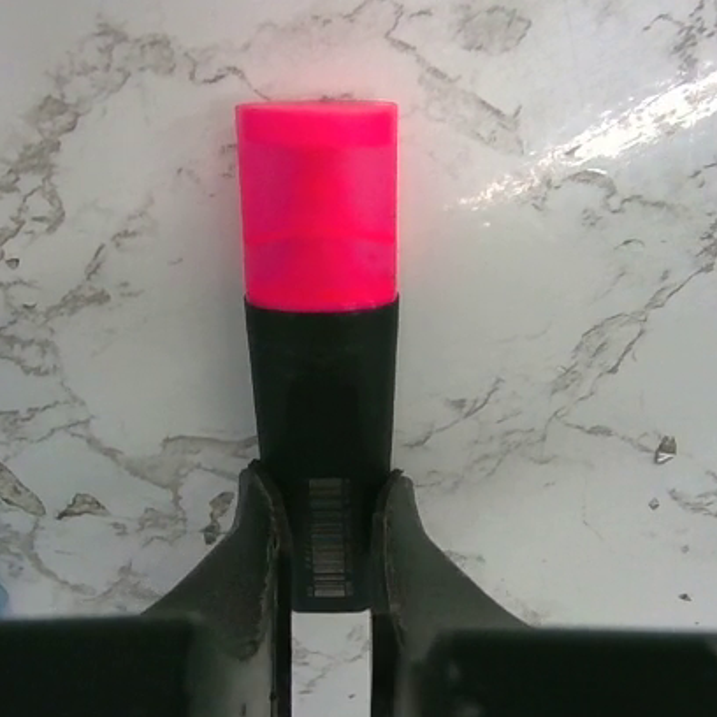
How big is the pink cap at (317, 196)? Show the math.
Physical size ≈ 3.3 cm
Endpoints: (316, 103), (320, 312)
Apparent size = sqrt((320 - 316)^2 + (312 - 103)^2) = 209 px
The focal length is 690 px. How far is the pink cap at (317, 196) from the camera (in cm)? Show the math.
Depth = focal length * physical size / apparent size = 690 * 3.3 / 209 = 10.9 cm
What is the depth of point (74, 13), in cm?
11.1
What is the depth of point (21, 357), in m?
0.138
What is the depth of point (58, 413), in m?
0.144
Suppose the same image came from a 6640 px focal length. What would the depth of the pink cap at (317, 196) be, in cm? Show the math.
Depth = focal length * physical size / apparent size = 6640 * 3.3 / 209 = 104.8 cm
